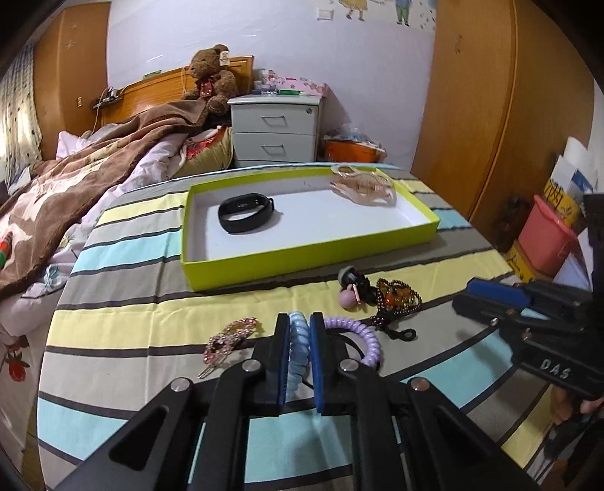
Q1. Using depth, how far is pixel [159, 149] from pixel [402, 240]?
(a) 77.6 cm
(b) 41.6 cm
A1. (a)

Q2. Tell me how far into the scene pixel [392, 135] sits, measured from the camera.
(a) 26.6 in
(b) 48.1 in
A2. (b)

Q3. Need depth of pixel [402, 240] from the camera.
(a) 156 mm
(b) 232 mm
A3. (b)

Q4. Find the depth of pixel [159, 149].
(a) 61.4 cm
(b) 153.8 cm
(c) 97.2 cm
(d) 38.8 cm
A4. (a)

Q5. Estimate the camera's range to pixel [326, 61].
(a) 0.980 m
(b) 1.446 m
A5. (a)

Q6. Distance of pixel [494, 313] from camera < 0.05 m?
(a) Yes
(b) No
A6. (b)

